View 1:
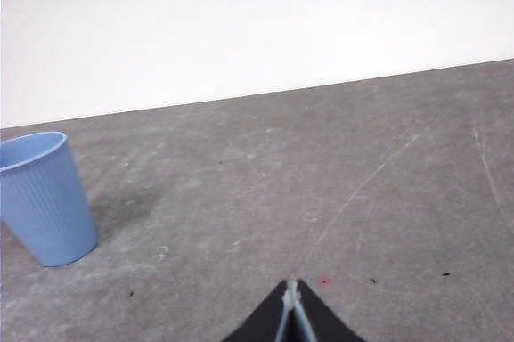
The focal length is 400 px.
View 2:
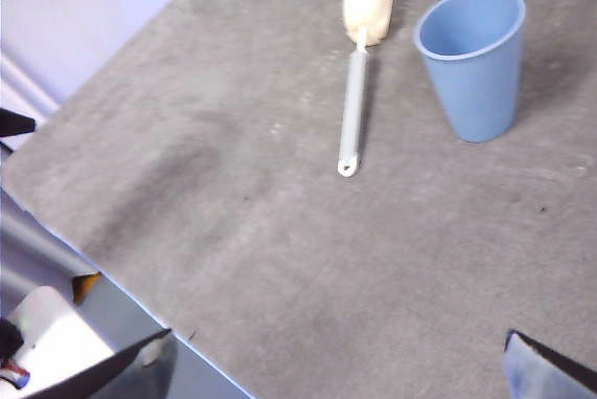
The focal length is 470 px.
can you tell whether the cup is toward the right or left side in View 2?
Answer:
Right
